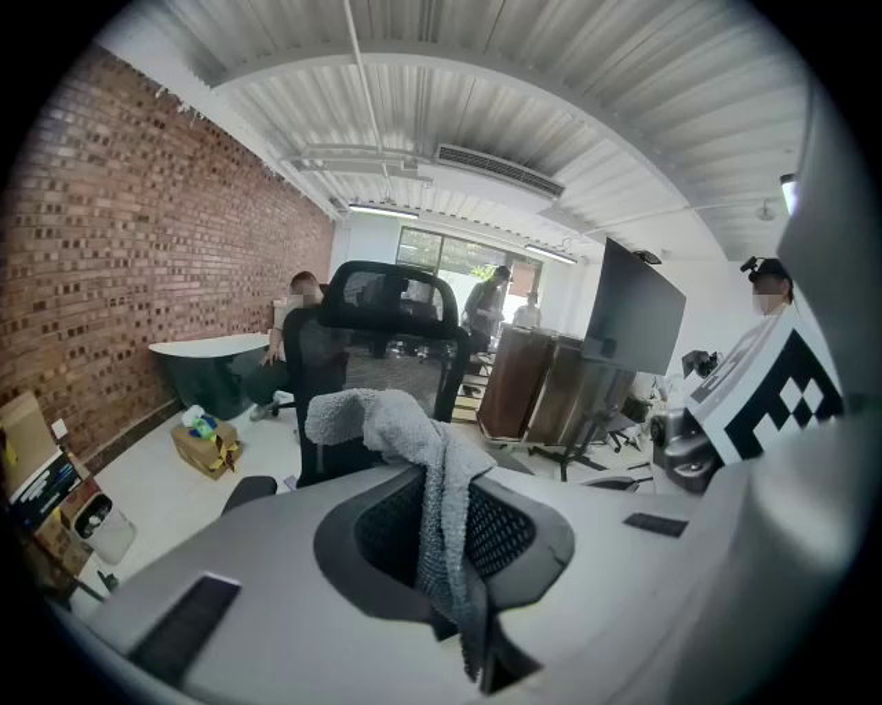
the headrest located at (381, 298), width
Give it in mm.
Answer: Around 157mm across.
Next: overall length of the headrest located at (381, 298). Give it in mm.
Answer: It measures roughly 298mm.
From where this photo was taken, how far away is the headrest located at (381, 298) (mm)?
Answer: About 450mm from the camera.
